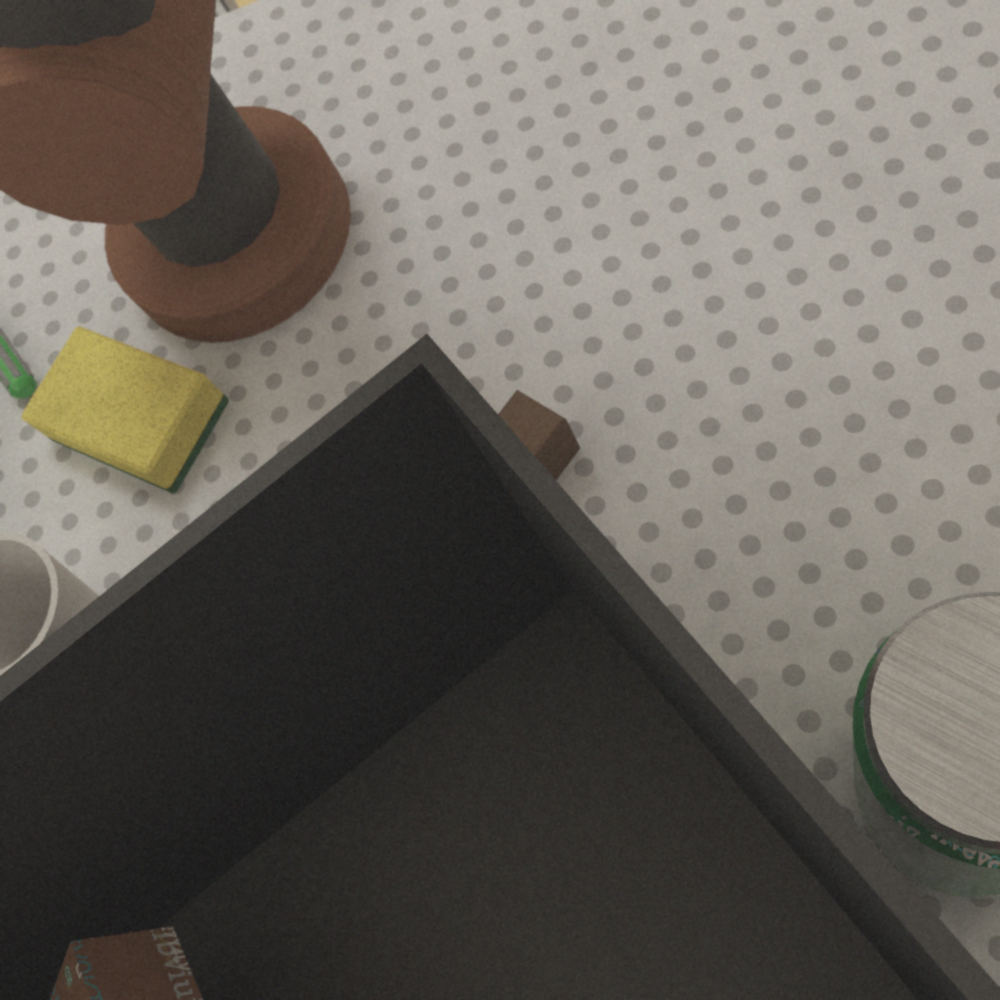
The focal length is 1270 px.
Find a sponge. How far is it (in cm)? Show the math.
Pixel: (126, 408)
Edges: (47, 372), (205, 441)
Span in pixels = √((205 - 47)² + (441 - 372)²) = 172 px
Actual span ≈ 9.1 cm
Depth = focal length × actual span / span in pixels = 1270 × 9.1 / 172 = 67.2 cm
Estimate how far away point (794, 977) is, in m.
0.483
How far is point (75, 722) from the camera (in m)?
0.395
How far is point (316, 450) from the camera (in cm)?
36.8
